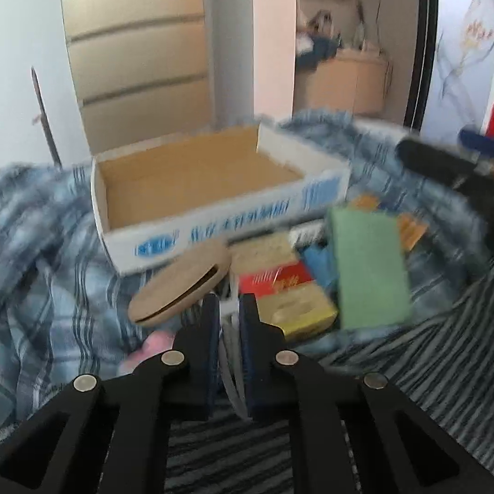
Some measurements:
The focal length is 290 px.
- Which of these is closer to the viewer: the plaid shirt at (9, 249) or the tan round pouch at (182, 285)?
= tan round pouch
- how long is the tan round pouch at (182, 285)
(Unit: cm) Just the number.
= 8.0
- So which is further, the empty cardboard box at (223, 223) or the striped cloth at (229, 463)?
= empty cardboard box
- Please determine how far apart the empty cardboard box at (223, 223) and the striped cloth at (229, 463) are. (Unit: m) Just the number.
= 0.172
